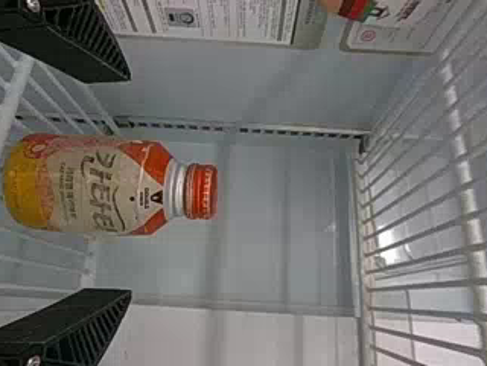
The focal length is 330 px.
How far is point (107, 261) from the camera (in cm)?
35.6
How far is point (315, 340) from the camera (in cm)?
31.7
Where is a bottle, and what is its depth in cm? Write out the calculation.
Location: (90, 185)
Endpoints: (4, 180), (217, 190)
Size in the image = √((217 - 4)² + (190 - 180)²) = 213 px
True size ≈ 13.2 cm
Depth = focal length × true size / size in the image = 330 × 13.2 / 213 = 20.5 cm
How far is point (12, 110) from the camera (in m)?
0.206
